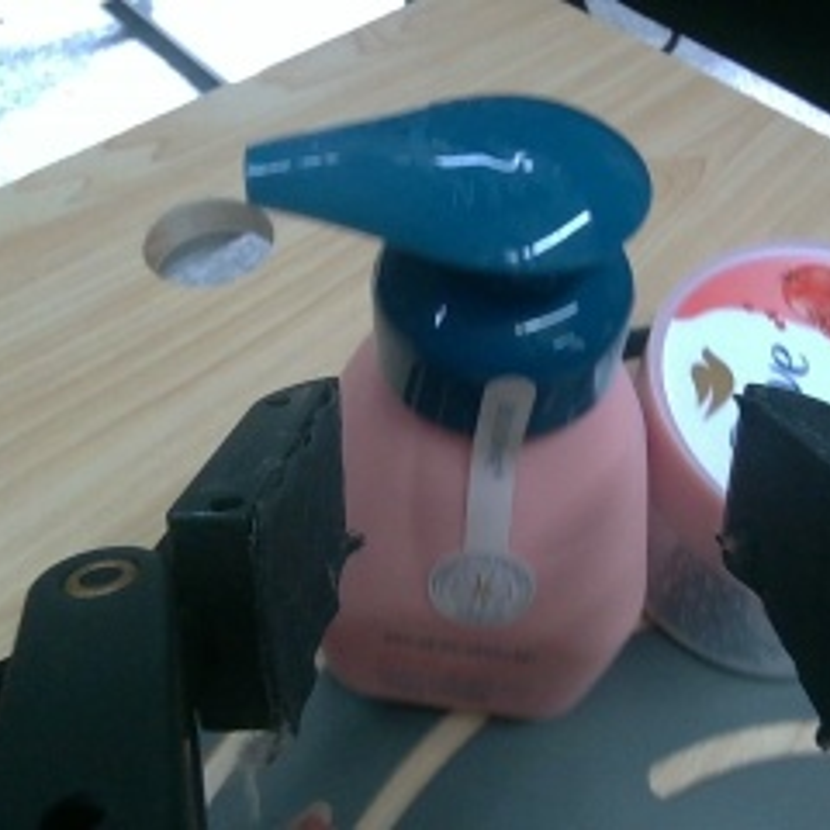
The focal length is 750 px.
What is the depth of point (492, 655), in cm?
14.1
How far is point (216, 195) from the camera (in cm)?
30.8
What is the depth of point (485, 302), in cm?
9.6
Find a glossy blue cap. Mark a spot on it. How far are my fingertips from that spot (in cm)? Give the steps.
Where the fingertips would meet: at (534, 466), depth ~ 11.4 cm
Glossy blue cap: at (499, 188), depth ~ 8.9 cm
Ahead = object depth - fingertip depth = 8.9 - 11.4 = -2.5 cm
Right of the fingertips ~ -0.6 cm
Down from the fingertips ~ -3.4 cm
Straight-line distance = sqrt(ahead**2 + right**2 + down**2) = sqrt((-2.5)**2 + (-0.6)**2 + (-3.4)**2) = 4.3 cm
